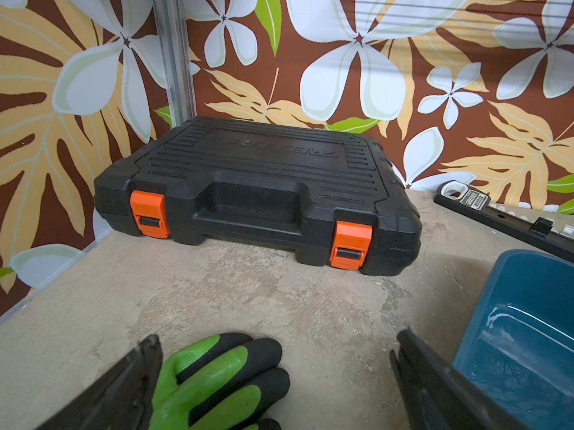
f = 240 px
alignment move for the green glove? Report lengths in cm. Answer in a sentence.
To line the gripper up with the green glove, it should move 5cm to the left and 8cm down.
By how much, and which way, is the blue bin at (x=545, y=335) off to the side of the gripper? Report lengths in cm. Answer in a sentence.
I need to move sideways to line up with the blue bin, and the move is 24cm to the right.
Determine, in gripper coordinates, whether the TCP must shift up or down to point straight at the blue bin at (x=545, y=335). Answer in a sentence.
In the gripper frame, the vertical direction toward the blue bin at (x=545, y=335) is down.
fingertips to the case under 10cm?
no
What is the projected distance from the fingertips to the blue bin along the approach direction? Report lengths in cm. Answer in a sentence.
The approach-axis offset between the TCP and the blue bin is 9cm.
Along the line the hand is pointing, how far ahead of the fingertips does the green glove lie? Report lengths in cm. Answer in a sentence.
Projected onto the approach axis, the distance from the fingertips to the green glove comes to 4cm.
